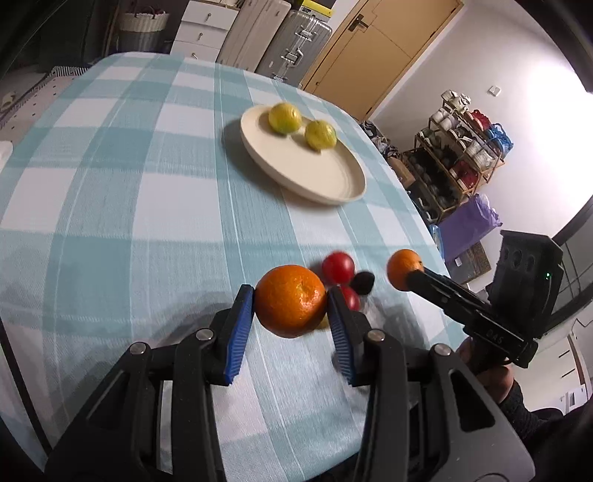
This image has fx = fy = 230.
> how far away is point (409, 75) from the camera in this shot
Point (409, 75) sits about 215.8 cm away.
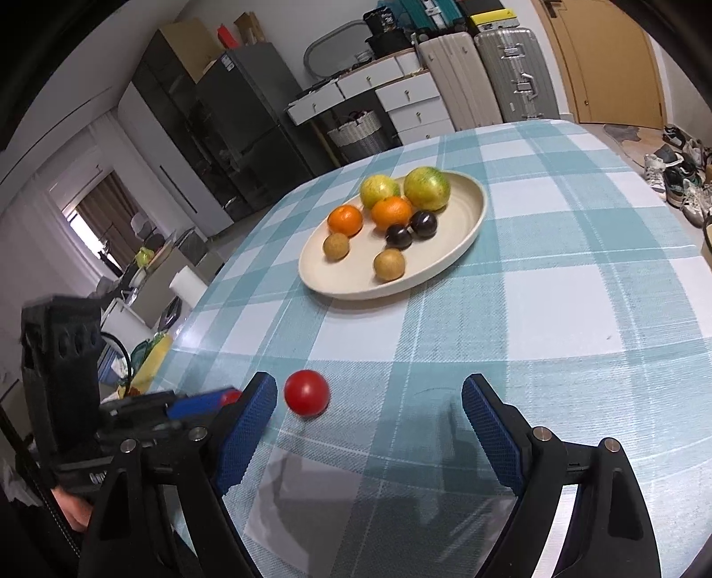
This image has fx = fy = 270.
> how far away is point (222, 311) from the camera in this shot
Point (222, 311) sits about 36.8 cm away.
